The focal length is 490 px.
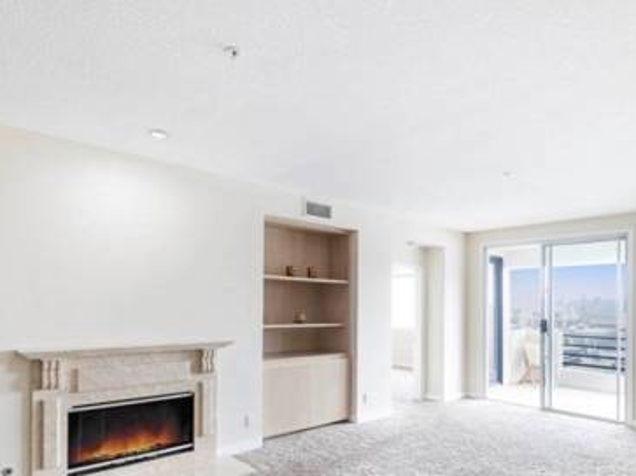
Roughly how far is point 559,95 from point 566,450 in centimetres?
343

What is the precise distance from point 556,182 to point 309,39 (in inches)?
124

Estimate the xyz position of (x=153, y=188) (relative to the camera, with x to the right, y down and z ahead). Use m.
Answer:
(-1.32, -0.35, 4.03)

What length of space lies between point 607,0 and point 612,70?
624 millimetres

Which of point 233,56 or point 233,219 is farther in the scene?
point 233,219

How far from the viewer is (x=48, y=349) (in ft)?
10.7

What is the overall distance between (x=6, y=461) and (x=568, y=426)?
552 cm

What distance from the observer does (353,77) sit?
2615 millimetres

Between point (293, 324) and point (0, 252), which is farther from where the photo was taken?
point (293, 324)

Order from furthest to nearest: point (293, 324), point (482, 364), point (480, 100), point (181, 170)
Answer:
1. point (482, 364)
2. point (293, 324)
3. point (181, 170)
4. point (480, 100)

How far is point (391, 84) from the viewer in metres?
2.69

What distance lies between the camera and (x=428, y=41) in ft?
7.46

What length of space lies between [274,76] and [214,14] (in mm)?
533

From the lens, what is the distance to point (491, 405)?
6421 mm

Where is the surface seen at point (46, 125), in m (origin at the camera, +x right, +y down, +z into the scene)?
(-1.79, -0.70, 3.37)

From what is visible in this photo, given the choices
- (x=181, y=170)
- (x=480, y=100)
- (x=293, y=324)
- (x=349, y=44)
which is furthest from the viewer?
(x=293, y=324)

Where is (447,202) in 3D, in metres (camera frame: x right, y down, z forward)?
(1.40, -0.33, 5.38)

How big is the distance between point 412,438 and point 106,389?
9.91 ft

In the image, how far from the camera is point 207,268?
4280 millimetres

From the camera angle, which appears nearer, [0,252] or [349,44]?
[349,44]

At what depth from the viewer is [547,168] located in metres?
4.10

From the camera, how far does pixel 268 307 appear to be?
535 cm

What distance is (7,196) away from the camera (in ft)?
10.9
